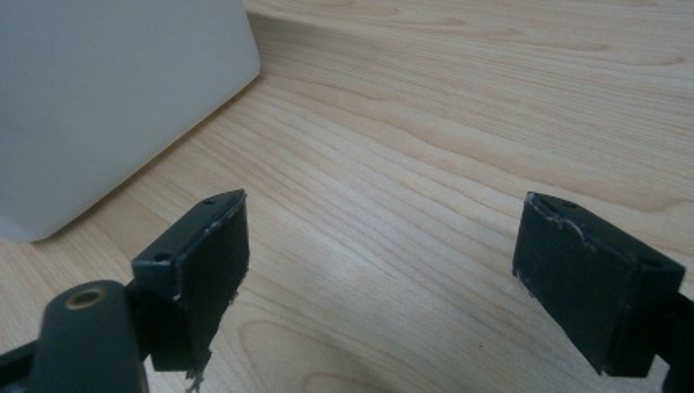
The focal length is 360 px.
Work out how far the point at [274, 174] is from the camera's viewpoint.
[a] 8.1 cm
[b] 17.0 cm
b
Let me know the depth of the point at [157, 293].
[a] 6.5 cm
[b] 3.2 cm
a
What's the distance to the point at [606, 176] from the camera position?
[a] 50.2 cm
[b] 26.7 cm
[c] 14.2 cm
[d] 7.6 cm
c
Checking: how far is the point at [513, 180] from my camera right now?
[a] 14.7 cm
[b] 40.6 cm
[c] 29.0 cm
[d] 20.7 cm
a
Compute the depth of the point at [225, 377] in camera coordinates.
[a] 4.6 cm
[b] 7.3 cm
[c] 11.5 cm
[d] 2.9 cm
c
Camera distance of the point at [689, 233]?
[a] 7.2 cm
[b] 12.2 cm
b
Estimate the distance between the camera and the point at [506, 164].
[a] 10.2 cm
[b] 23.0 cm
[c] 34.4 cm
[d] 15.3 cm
d
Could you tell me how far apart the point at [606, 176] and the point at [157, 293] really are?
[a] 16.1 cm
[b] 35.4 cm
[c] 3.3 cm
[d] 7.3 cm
a
